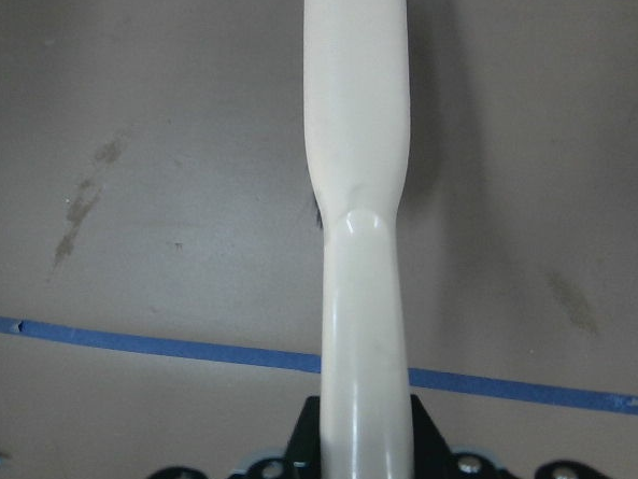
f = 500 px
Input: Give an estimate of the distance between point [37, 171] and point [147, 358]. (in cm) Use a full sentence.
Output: The vector from point [37, 171] to point [147, 358] has a length of 12.9 cm.
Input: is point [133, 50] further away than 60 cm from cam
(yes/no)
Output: no
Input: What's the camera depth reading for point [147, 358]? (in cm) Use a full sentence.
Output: Looking through the camera, point [147, 358] is about 29.7 cm away.
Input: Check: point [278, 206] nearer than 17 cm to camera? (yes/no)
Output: no
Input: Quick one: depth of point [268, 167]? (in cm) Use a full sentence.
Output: In camera coordinates, point [268, 167] has a depth of 27.6 cm.
